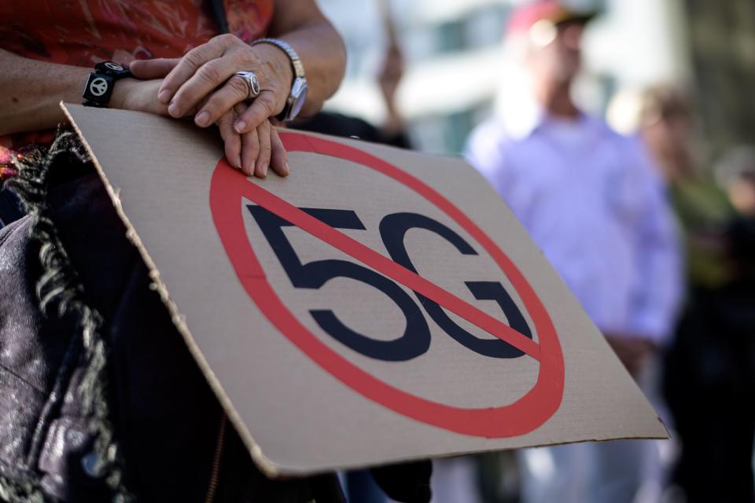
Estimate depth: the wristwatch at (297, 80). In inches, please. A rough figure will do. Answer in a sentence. In this image, the depth of the wristwatch at (297, 80) is roughly 55 in.
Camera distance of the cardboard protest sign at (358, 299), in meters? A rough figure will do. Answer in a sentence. The cardboard protest sign at (358, 299) sits 1.21 m from the camera.
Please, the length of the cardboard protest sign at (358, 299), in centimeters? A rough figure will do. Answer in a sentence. The object referred to as the cardboard protest sign at (358, 299) is roughly 60 cm long.
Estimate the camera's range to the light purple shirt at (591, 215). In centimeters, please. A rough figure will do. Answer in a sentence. The depth of the light purple shirt at (591, 215) is 273 cm.
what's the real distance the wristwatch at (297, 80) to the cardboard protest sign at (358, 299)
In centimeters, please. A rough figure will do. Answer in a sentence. Taking depth into account, the wristwatch at (297, 80) and the cardboard protest sign at (358, 299) are 29 cm apart.
